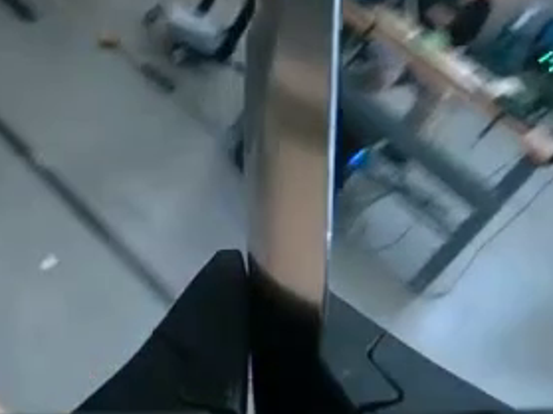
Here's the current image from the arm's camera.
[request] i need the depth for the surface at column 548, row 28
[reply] Roughly 4.31m.
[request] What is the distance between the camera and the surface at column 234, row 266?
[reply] Roughly 0.10m.
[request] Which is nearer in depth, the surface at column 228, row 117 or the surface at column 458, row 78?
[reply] The surface at column 458, row 78.
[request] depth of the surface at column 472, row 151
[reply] Roughly 3.16m.
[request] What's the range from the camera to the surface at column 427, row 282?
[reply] Roughly 3.09m.
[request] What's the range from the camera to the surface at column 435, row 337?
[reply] Roughly 2.86m.
